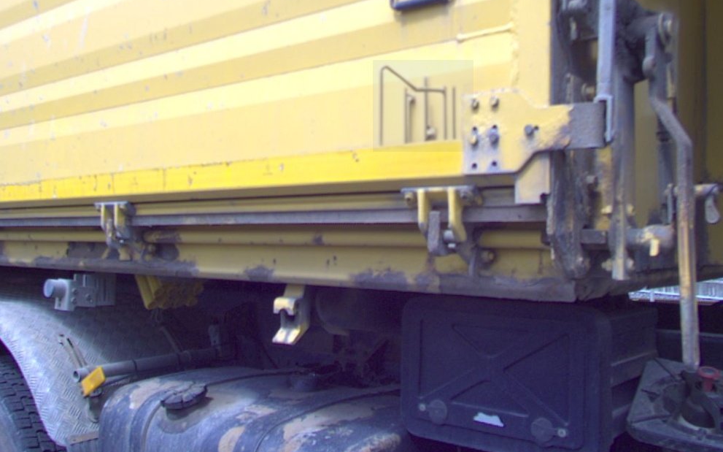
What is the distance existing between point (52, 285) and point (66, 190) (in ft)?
2.95

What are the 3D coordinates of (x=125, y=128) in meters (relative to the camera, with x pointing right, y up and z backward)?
(-0.62, 0.25, -1.87)

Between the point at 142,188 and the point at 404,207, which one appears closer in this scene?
the point at 404,207

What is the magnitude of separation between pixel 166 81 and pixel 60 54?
290 millimetres

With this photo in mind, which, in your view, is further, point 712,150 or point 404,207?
point 404,207

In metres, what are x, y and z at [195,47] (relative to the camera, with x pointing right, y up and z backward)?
(-0.43, 0.45, -1.87)

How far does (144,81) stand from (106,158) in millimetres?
231

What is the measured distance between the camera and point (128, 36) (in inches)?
62.0

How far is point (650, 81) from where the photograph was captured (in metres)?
1.09

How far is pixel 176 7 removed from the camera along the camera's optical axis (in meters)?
1.59

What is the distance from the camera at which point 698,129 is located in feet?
4.12

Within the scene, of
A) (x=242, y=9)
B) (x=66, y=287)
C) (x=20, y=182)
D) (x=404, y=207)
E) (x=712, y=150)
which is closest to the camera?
(x=712, y=150)

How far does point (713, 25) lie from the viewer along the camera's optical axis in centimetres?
125

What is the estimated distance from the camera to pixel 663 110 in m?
1.30

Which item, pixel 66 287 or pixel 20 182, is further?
pixel 66 287

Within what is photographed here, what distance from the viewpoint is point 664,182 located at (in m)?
1.24

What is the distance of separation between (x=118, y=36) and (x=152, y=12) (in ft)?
0.30

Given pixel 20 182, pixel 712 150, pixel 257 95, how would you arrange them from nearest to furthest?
pixel 712 150
pixel 257 95
pixel 20 182

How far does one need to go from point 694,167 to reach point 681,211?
8cm

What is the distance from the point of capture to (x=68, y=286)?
2.79 metres

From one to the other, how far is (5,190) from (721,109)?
1.84 m

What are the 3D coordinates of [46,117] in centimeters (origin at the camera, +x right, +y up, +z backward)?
(-74, 25, -167)

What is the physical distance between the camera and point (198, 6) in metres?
1.52
